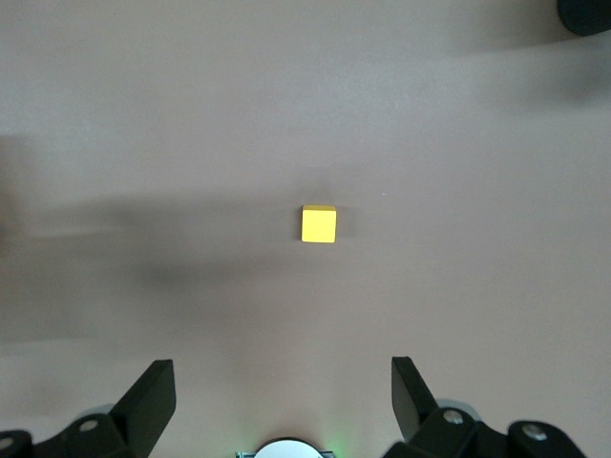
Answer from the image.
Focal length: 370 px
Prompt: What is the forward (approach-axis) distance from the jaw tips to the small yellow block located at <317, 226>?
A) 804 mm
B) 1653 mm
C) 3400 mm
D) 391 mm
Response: D) 391 mm

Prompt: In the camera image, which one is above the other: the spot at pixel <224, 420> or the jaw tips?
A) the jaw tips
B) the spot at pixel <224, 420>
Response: A) the jaw tips

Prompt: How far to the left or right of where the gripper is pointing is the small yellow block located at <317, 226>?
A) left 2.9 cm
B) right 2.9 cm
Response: B) right 2.9 cm

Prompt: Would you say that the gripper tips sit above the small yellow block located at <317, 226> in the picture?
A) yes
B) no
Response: B) no

